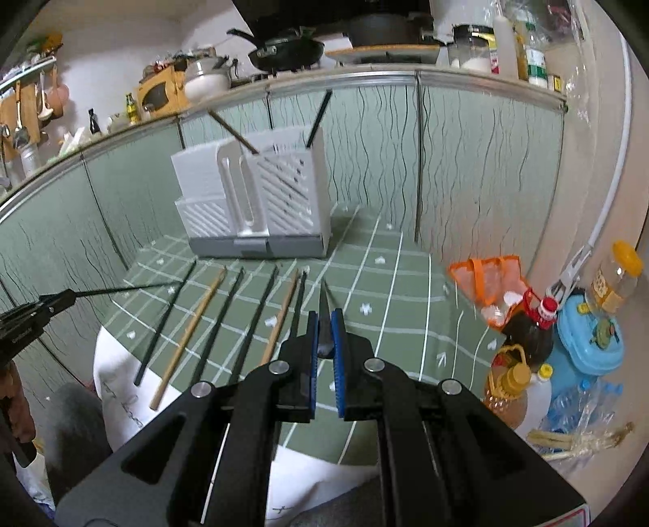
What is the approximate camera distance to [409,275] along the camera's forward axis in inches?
12.63

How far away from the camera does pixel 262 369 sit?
78 millimetres

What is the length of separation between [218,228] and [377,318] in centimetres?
27.5

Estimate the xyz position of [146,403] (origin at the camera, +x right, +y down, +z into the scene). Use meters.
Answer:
(-0.193, 0.158, 0.190)

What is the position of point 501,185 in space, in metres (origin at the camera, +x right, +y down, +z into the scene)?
(0.498, -0.206, 0.538)

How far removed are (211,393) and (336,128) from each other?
0.717 metres

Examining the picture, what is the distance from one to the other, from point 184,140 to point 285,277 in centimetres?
88.5

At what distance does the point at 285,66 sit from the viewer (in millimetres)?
777

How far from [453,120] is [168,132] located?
1.002 m

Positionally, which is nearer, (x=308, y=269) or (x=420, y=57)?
(x=308, y=269)

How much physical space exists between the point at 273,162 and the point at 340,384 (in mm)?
281

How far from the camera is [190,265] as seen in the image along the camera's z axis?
15.49 inches

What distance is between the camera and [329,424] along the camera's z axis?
179 mm

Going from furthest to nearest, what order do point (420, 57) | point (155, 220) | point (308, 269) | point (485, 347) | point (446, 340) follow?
point (155, 220), point (420, 57), point (308, 269), point (485, 347), point (446, 340)

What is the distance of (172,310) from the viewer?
12.10 inches

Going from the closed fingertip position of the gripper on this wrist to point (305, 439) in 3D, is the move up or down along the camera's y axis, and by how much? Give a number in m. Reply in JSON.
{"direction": "down", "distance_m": 0.114}

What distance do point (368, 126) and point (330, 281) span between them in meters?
0.497

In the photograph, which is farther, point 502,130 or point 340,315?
point 502,130

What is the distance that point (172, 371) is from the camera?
8.86 inches

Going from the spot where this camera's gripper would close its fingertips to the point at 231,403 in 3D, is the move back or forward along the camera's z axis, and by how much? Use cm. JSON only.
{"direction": "back", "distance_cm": 6.1}

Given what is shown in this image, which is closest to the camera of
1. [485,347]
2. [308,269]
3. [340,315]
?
[340,315]

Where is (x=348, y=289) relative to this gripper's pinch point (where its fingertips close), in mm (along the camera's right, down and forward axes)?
(33, 1, 186)

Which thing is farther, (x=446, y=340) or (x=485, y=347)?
(x=485, y=347)

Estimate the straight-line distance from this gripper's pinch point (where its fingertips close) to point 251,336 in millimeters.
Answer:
165

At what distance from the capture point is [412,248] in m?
0.371

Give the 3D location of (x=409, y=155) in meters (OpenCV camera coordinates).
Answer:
(0.240, -0.286, 0.611)

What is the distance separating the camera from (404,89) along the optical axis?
50.9 cm
